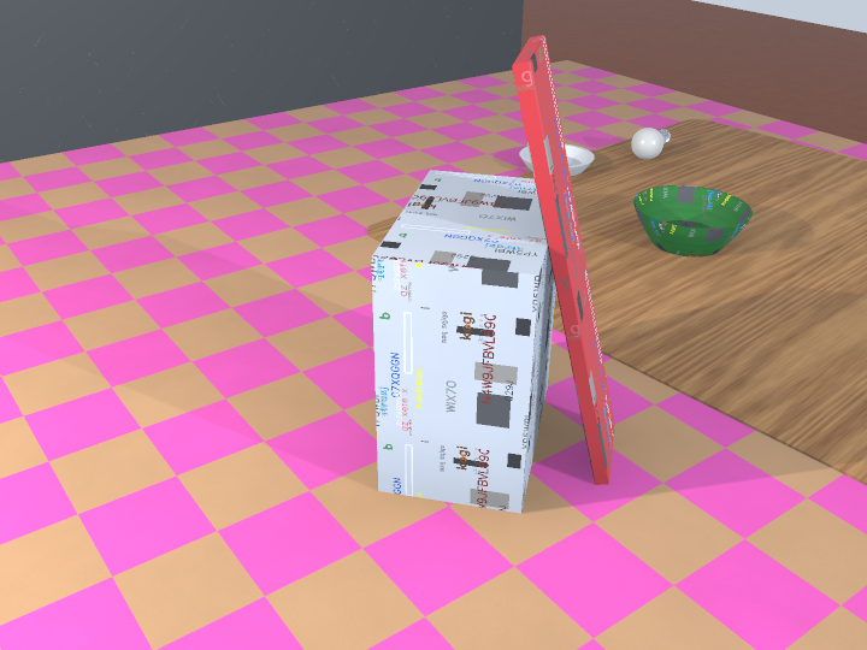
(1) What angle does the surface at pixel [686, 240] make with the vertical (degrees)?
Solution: 29°
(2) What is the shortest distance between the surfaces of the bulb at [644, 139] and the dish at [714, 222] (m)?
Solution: 0.115 m
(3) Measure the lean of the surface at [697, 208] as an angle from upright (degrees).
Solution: 31°
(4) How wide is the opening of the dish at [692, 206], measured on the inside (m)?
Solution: 0.071 m
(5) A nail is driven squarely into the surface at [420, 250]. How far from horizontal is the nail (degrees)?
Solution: 90°
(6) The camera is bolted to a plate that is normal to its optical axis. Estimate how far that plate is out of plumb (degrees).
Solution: 30°
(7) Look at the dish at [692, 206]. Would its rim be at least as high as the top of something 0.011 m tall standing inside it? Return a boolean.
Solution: true
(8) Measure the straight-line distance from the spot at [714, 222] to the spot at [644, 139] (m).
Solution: 0.140 m
